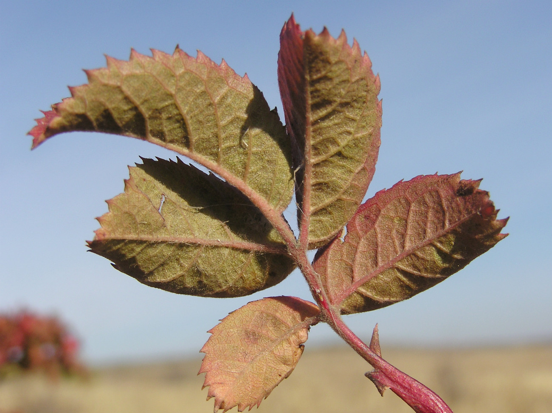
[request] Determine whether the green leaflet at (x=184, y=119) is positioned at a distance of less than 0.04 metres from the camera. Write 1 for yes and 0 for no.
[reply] 0
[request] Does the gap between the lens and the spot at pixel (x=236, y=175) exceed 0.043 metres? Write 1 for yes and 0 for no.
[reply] 1
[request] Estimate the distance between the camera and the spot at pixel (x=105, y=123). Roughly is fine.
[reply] From where the picture was taken, the spot at pixel (x=105, y=123) is about 0.06 metres away.
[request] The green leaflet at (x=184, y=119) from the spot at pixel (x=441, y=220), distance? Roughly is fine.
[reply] The 3D distance between the green leaflet at (x=184, y=119) and the spot at pixel (x=441, y=220) comes to 0.03 metres.
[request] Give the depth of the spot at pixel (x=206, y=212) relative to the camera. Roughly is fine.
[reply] The spot at pixel (x=206, y=212) has a depth from the camera of 0.07 metres.
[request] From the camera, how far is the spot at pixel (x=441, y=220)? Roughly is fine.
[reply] From the viewpoint of this photo, the spot at pixel (x=441, y=220) is 0.06 metres away.
